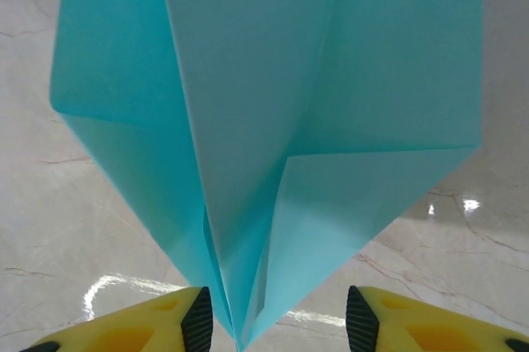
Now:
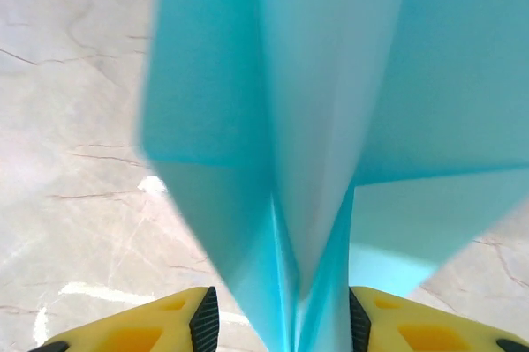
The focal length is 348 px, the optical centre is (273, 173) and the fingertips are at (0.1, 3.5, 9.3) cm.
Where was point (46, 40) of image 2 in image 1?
[19, 12]
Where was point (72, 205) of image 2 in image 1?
[57, 169]
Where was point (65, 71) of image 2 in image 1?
[38, 42]
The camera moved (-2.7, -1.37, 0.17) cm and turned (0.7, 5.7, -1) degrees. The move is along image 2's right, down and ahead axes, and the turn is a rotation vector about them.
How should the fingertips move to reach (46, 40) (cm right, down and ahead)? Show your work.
Match in image 1: (19, 12)
Lens distortion: small
Without the rotation = (19, 12) rotated by (-0.7, -5.7, 1) degrees = (-33, -1)
Shift in x = -33 − 46 = -79 px
Pixels from centre = -33 − 273 = -306 px
Depth = (focal length × move right − pixels from centre × move ahead) / shift = (348 × (-2.7) − (-306) × 0.17) / (-79) = (-939.6 − (-52.02)) / (-79) = -887.58 / (-79) = 11.2 cm
Right of the camera = (x − centre x) × depth / focal length = (46 − 273) × 11.2 / 348 = -7.3 cm
Down from the camera = (y − centre y) × depth / focal length = (40 − 173) × 11.2 / 348 = -4.3 cm
Offset = (right, down, depth) − fingertips = (-7.3, -4.3, 11.2) − (0.1, 3.5, 9.3) = (-7.4, -7.8, 1.9) cm
Would closing now pinch that exact spot? no
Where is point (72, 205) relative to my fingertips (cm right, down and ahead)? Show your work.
Match in image 1: (57, 169)
Lens distortion: small
Without the rotation = (57, 169) rotated by (-0.7, -5.7, 1) degrees = (6, 169)
Shift in x = 6 − 72 = -66 px
Pixels from centre = 6 − 273 = -267 px
Depth = (focal length × move right − pixels from centre × move ahead) / shift = (348 × (-2.7) − (-267) × 0.17) / (-66) = (-939.6 − (-45.39)) / (-66) = -894.21 / (-66) = 13.5 cm
Right of the camera = (x − centre x) × depth / focal length = (72 − 273) × 13.5 / 348 = -7.8 cm
Down from the camera = (y − centre y) × depth / focal length = (205 − 173) × 13.5 / 348 = 1.2 cm
Offset = (right, down, depth) − fingertips = (-7.8, 1.2, 13.5) − (0.1, 3.5, 9.3) = (-7.9, -2.3, 4.2) cm
Would closing now pinch that exact spot? no
